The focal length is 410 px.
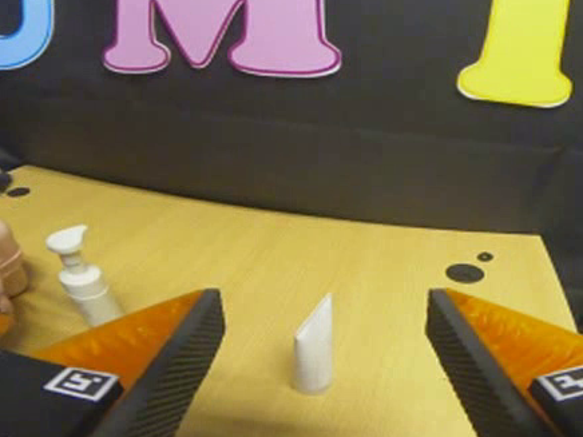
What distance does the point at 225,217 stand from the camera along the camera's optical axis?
70.8 cm

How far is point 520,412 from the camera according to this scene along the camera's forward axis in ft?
0.228

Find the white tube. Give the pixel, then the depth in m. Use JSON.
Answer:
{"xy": [312, 344], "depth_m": 0.322}

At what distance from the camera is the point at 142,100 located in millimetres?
610

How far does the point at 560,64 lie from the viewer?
417 mm

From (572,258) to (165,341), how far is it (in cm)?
73.7

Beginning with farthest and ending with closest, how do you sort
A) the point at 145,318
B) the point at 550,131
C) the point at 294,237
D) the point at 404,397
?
the point at 294,237
the point at 550,131
the point at 404,397
the point at 145,318

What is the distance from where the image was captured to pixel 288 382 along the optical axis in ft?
1.313

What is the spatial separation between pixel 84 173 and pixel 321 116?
0.523 meters

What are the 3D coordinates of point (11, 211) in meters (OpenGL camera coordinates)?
(-0.591, -0.011, -0.689)

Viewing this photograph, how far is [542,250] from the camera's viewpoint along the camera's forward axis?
0.587 meters

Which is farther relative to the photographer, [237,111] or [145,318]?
[237,111]

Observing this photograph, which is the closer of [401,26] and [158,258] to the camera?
[401,26]

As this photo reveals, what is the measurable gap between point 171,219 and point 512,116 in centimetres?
58.4

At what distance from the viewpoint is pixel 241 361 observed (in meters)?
0.426

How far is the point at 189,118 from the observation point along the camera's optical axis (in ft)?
2.005

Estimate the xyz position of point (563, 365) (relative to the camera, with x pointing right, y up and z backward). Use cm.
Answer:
(7.1, -4.9, -8.2)

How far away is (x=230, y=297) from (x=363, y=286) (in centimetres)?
18.0
